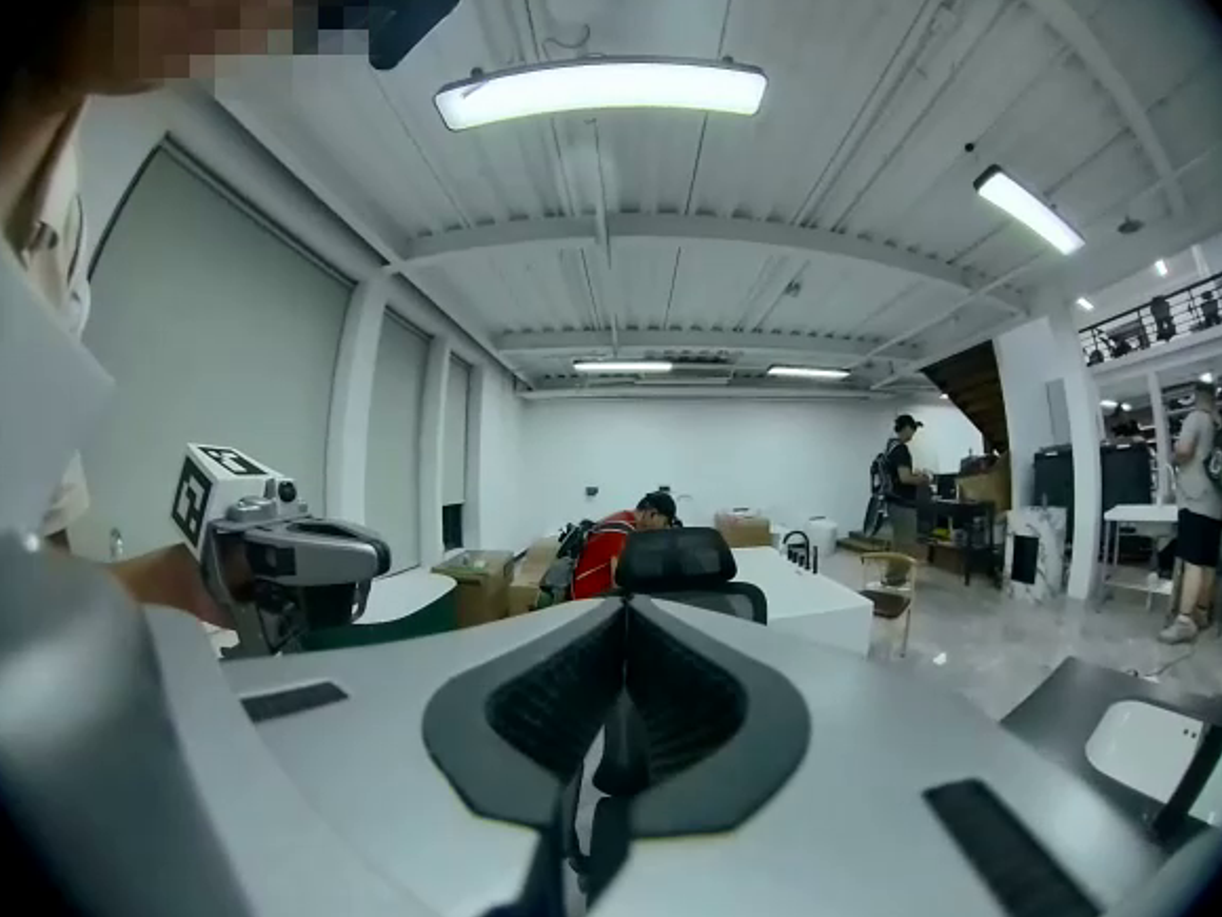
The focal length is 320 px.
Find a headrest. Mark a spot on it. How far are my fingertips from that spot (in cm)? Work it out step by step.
Where the fingertips would meet: pixel (616, 591), depth ≈ 10.7 cm
Headrest: pixel (673, 559), depth ≈ 94.7 cm
Forward = object depth - fingertip depth = 94.7 - 10.7 = 84.0 cm
Right of the fingertips ≈ 12.0 cm
Down from the fingertips ≈ 31.1 cm
Distance = √(forward² + right² + down²) = √(84.0² + 12.0² + 31.1²) = 90.4 cm
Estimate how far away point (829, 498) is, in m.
4.868
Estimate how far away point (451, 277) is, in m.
2.373
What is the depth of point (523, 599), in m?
2.210
